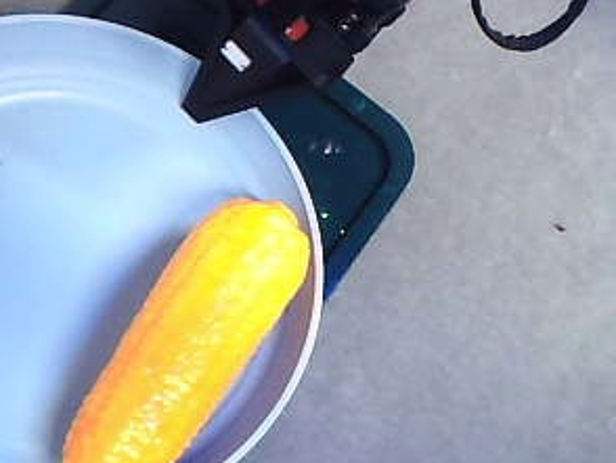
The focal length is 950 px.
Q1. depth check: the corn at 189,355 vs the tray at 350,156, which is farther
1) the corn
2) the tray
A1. 2)

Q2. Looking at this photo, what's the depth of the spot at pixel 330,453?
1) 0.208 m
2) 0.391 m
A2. 2)

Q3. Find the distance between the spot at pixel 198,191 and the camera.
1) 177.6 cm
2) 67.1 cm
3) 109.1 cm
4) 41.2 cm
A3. 4)

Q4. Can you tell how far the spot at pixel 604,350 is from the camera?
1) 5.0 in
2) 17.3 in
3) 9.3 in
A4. 2)

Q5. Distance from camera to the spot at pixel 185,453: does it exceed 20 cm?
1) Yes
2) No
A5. 1)

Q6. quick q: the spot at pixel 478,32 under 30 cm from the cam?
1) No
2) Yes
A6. 1)

